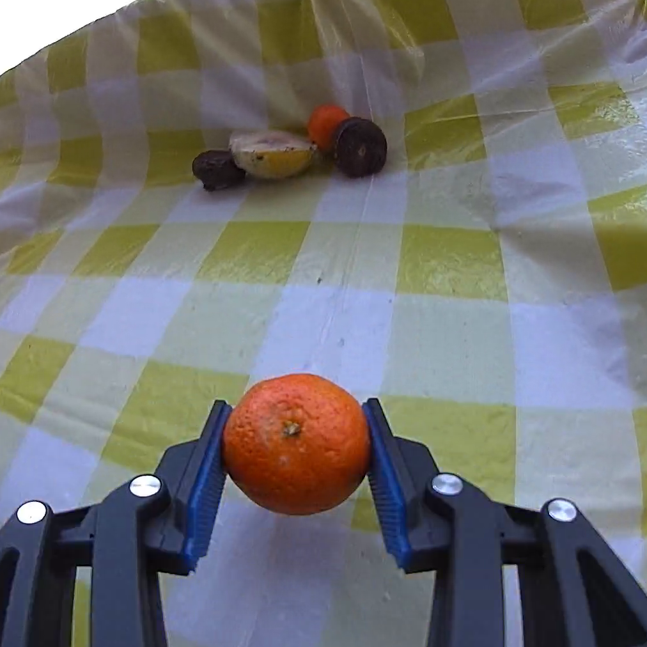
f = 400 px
If the orange fruit @ (294, 440) were perfectly sharp in this shot, would any blur on the dark wrinkled fruit @ (358, 140) come from it being in front of the focus or behind the focus? behind the focus
In a nearest-first ordering of the dark wrinkled fruit @ (358, 140) and the orange fruit @ (294, 440) by distance from the camera, would placing the orange fruit @ (294, 440) second be correct or wrong? wrong
Which of the orange fruit @ (294, 440) or the dark wrinkled fruit @ (358, 140) sits with a smaller gap to the image's lower border? the orange fruit
With image rows numbered from the top starting at zero, is the row number of the dark wrinkled fruit @ (358, 140) larger than that of the orange fruit @ (294, 440)? no
